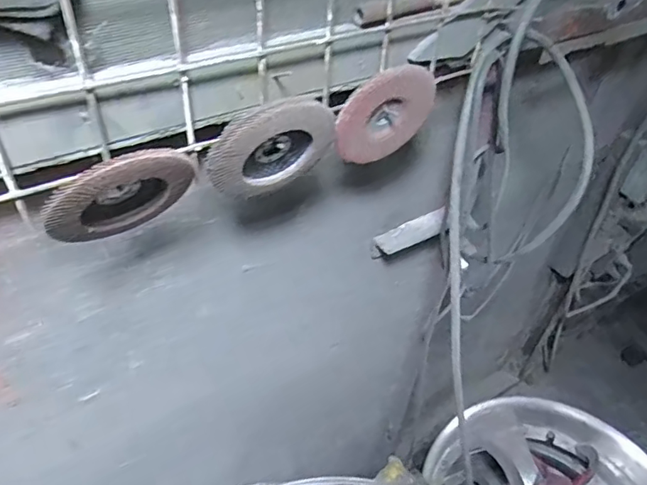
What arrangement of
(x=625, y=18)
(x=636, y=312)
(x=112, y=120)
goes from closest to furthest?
(x=112, y=120), (x=625, y=18), (x=636, y=312)

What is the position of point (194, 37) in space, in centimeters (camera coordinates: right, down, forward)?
(-8.3, -13.3, 32.5)

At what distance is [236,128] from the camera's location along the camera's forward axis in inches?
12.84

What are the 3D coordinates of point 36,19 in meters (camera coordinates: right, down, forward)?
(-0.145, -0.113, 0.253)

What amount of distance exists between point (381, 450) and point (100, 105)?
946 mm

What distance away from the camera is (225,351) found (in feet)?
1.930

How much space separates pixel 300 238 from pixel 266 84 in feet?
0.724

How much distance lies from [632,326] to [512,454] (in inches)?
32.78

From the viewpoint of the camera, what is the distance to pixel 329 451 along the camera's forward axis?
0.888m

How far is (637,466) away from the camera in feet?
3.117

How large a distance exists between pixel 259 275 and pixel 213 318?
0.069m

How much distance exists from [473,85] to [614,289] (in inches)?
41.58

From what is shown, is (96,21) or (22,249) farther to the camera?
(22,249)

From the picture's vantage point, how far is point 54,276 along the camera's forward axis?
0.406m

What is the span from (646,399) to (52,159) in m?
1.666

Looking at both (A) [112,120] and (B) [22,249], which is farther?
(B) [22,249]

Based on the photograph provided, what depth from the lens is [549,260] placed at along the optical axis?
1178 millimetres

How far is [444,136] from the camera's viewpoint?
21.86 inches

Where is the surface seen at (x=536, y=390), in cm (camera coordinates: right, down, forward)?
(61.8, 43.0, 145.9)

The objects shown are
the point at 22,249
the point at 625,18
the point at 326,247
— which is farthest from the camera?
the point at 625,18

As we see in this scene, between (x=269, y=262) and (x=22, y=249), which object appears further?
(x=269, y=262)

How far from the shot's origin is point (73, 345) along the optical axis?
18.23 inches

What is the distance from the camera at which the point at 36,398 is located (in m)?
0.471
